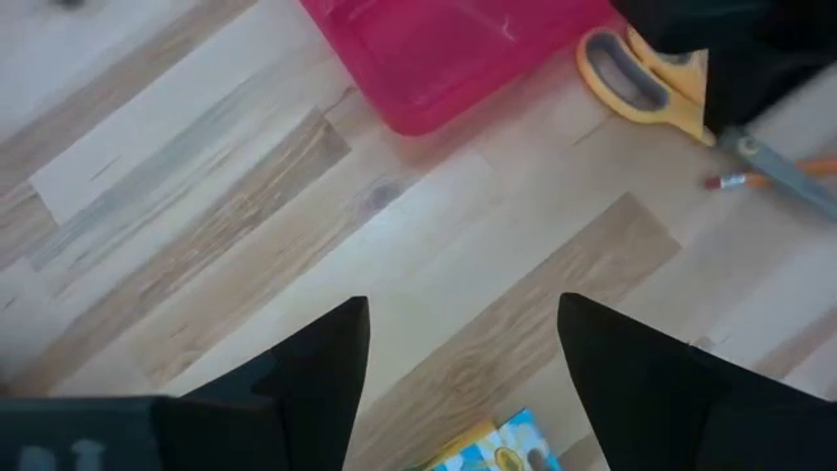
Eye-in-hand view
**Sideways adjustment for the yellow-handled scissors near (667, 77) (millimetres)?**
143 mm right to line up with the yellow-handled scissors near (667, 77).

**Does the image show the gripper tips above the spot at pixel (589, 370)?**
Yes.

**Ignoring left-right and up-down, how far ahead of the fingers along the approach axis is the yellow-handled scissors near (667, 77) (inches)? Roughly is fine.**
7 in along the approach axis.

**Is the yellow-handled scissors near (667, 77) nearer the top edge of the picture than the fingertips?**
Yes.

